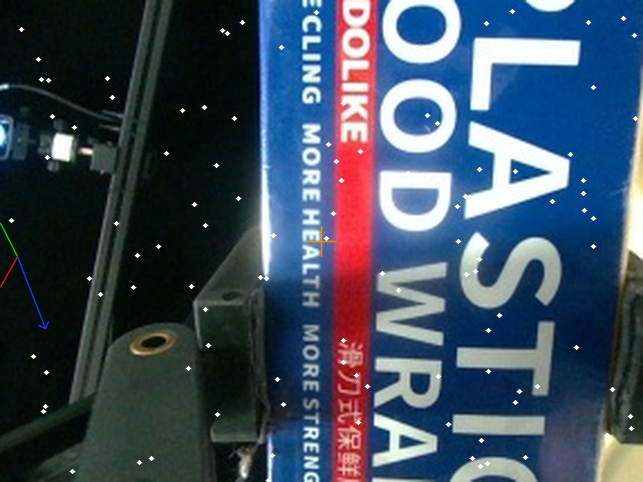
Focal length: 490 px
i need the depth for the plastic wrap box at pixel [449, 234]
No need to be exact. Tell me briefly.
Estimated at 7 centimetres.

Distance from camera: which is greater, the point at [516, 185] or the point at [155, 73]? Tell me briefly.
The point at [155, 73], it's more distant.

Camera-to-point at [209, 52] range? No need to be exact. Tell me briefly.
Approximately 89 centimetres.

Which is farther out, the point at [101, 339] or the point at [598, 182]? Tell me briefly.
Looks like the point at [101, 339].

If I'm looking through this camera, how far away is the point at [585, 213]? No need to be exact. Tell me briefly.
7 centimetres from the camera.

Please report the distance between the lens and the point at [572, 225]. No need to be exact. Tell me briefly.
That's 7 centimetres.

